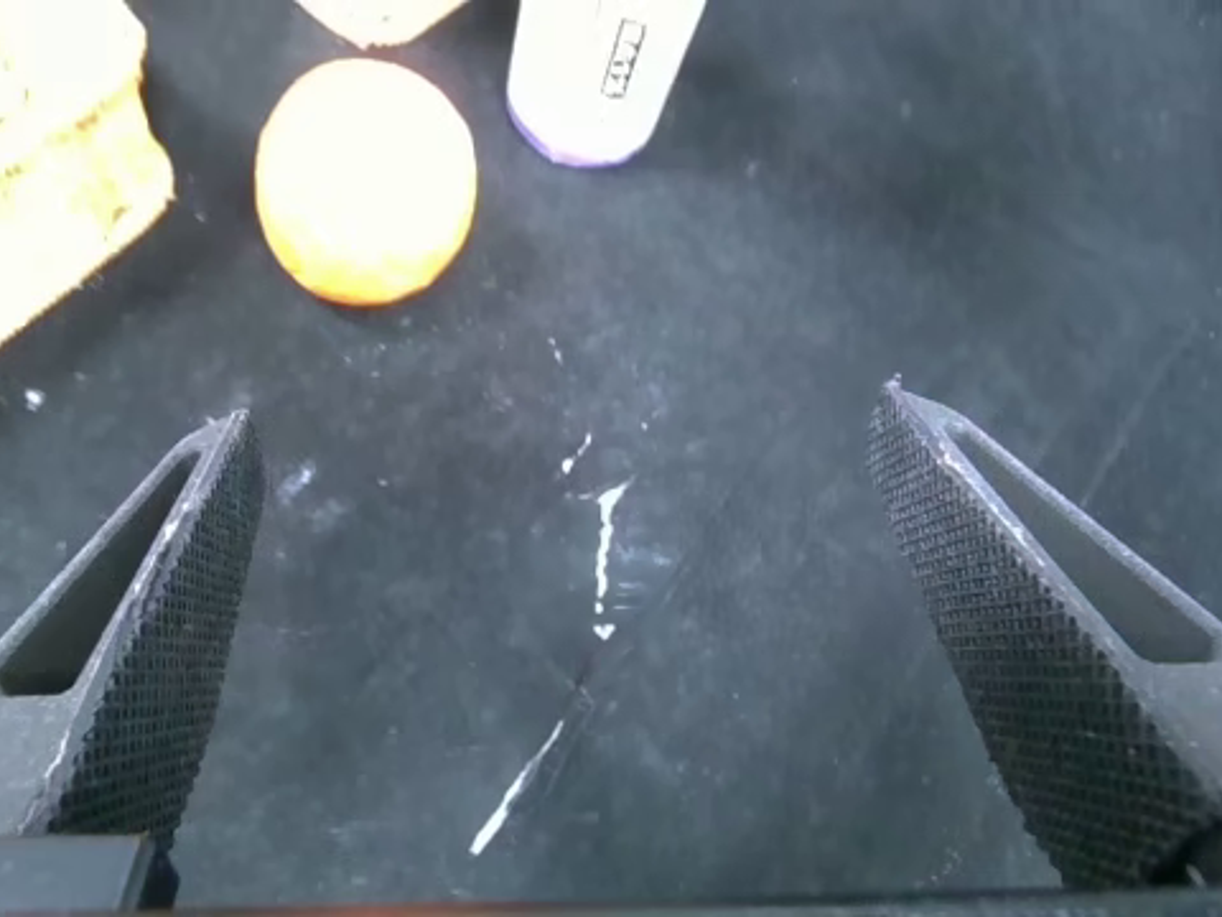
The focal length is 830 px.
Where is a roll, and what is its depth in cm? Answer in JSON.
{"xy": [596, 72], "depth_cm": 29.5}
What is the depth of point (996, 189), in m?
0.378
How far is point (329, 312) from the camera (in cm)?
29.7
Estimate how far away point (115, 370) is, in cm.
27.5
